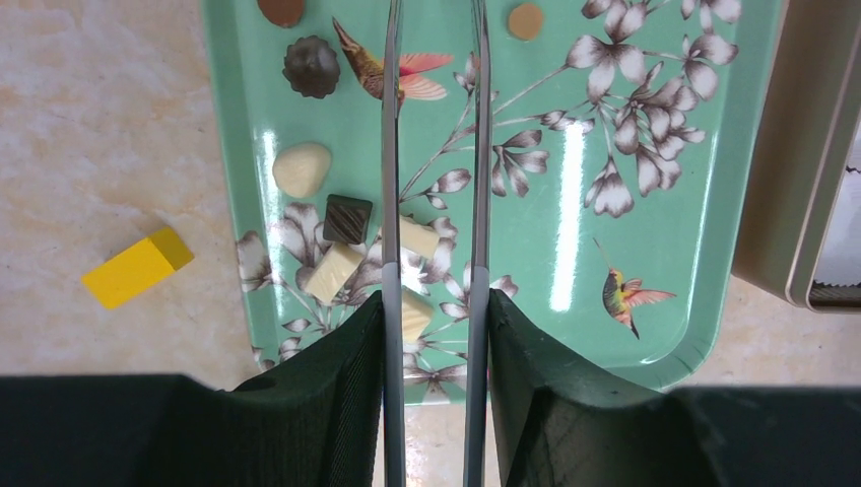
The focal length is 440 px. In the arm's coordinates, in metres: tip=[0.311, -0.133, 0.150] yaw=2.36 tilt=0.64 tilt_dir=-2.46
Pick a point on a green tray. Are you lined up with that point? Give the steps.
Green tray: at (656, 207)
Spot straight below the gripper: (423, 231)
Error right in the image: about 0.151 m
Error up in the image: about 0.011 m
Image right, in the arm's axes = (cos(yaw), sin(yaw)) = (cos(2.36), sin(2.36)) = (-0.710, 0.704)
Image up, in the arm's axes = (-sin(yaw), cos(yaw)) = (-0.704, -0.710)
Move = error right * image right + error up * image up = 0.151 * (-0.710, 0.704) + 0.011 * (-0.704, -0.710) = (-0.115, 0.098) m
Target = tip + move = (0.311, -0.133) + (-0.115, 0.098) = (0.196, -0.035) m
Distance to move = sqrt((-0.115)^2 + 0.098^2) = 0.151 m
Lined up (within 0.02 m)? 0.151 >= 0.02, so no
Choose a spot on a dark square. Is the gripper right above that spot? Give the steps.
Dark square: at (348, 210)
Spot straight below the gripper: (423, 231)
Error right in the image: about -0.043 m
Error up in the image: about 0.012 m
Image right, in the arm's axes = (cos(yaw), sin(yaw)) = (cos(2.36), sin(2.36)) = (-0.710, 0.704)
Image up, in the arm's axes = (-sin(yaw), cos(yaw)) = (-0.704, -0.710)
Move = error right * image right + error up * image up = -0.043 * (-0.710, 0.704) + 0.012 * (-0.704, -0.710) = (0.022, -0.039) m
Target = tip + move = (0.311, -0.133) + (0.022, -0.039) = (0.333, -0.172) m
Distance to move = sqrt(0.022^2 + (-0.039)^2) = 0.045 m
Lined up (within 0.02 m)? 0.045 >= 0.02, so no
